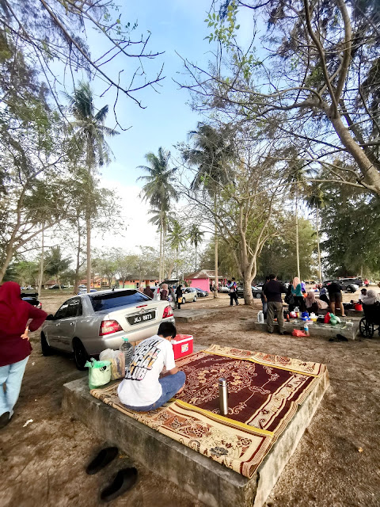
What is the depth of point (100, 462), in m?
2.50
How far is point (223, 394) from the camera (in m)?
2.73
